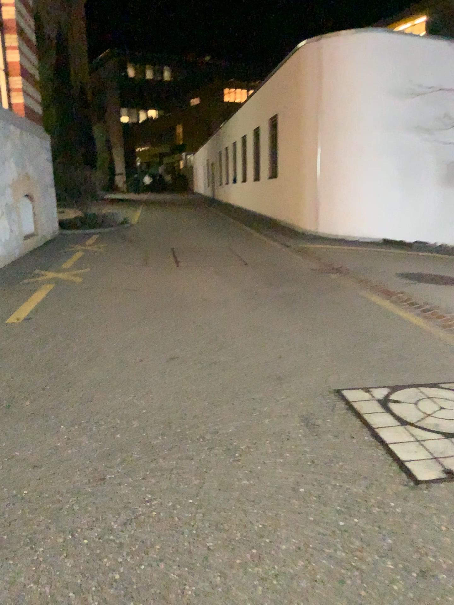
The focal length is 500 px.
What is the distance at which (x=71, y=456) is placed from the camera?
2.57 metres

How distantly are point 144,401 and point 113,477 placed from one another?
2.71 feet

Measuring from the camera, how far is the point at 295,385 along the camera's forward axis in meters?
3.48

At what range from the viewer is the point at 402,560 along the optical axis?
1.89m

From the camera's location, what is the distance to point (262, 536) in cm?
201

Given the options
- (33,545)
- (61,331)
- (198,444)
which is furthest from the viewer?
(61,331)

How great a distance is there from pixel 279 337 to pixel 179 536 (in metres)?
2.54

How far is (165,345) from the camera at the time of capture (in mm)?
4219

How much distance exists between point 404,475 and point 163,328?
2665 millimetres

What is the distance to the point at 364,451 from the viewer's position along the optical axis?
2611mm

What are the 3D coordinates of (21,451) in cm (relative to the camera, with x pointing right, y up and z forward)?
(-107, -81, 262)

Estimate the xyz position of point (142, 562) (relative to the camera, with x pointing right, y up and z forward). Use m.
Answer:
(-0.31, -0.99, 1.87)

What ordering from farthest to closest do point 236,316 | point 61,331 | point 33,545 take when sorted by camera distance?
point 236,316
point 61,331
point 33,545

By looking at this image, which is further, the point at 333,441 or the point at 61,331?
the point at 61,331

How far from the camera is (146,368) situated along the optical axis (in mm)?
3732

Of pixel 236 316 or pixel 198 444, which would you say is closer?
pixel 198 444

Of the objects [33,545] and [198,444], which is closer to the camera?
[33,545]

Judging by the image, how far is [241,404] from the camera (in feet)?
10.4

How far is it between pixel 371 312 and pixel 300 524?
3173mm

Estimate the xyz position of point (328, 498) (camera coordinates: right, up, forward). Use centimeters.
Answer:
(46, -91, 224)

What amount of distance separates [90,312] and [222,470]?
292 cm

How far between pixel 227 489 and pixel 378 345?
7.74 ft

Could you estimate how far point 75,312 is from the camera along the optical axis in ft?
16.3
